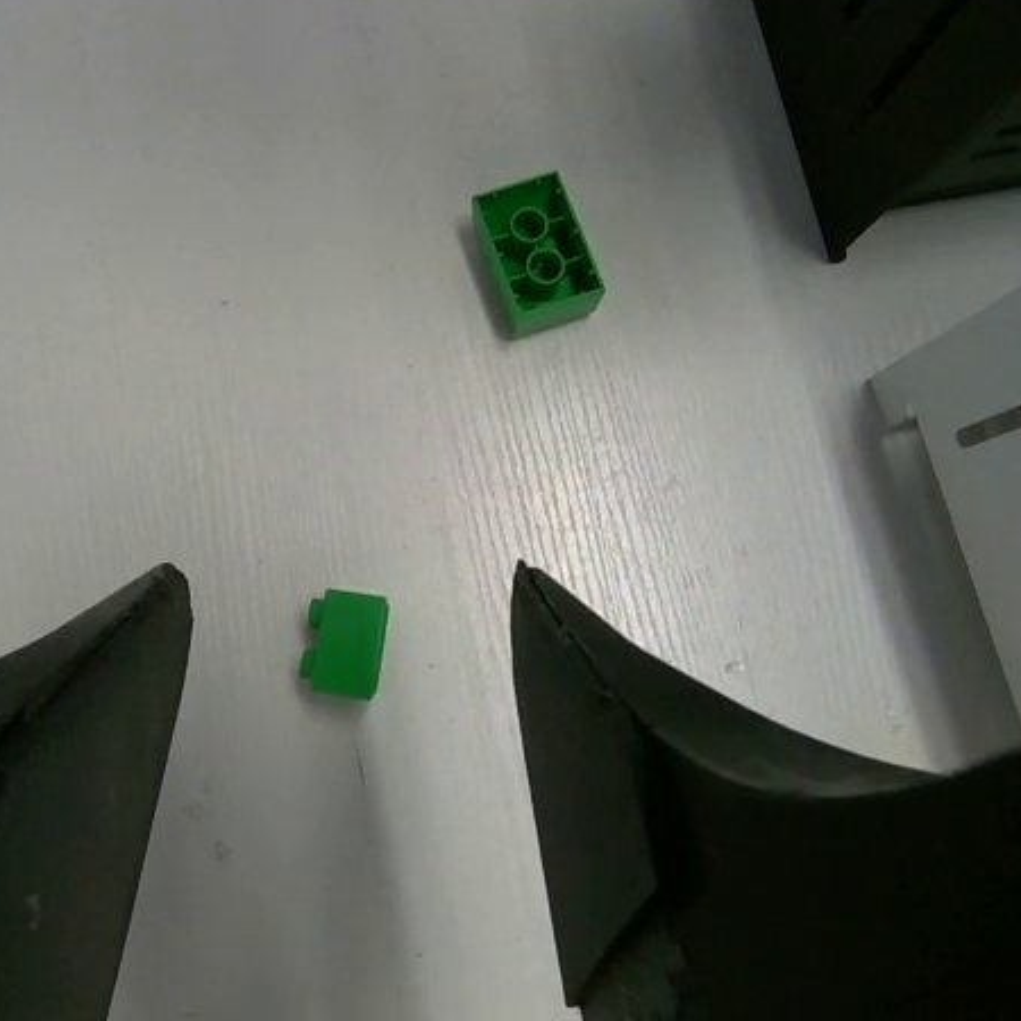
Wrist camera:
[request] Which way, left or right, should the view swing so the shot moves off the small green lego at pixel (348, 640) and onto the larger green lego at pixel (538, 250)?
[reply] right
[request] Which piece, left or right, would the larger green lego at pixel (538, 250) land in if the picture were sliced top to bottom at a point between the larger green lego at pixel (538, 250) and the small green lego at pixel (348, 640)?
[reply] right
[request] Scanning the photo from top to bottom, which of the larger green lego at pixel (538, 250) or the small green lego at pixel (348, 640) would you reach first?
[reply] the larger green lego
